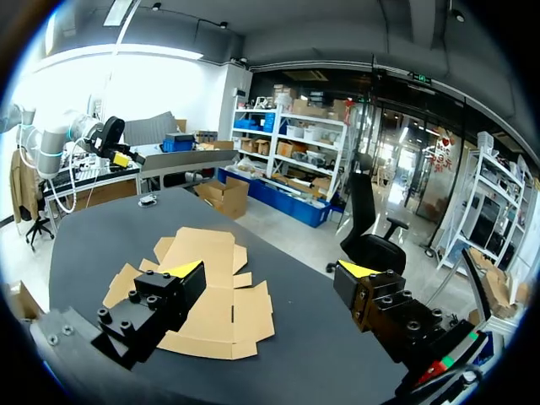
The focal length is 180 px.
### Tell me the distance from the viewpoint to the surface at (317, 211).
2.17 meters

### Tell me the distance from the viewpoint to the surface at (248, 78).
3.34 meters

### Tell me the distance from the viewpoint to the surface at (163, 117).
2.46 meters

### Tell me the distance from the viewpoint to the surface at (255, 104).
3.26 meters

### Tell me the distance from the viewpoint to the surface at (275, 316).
0.31 meters

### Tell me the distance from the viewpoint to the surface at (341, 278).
0.10 meters

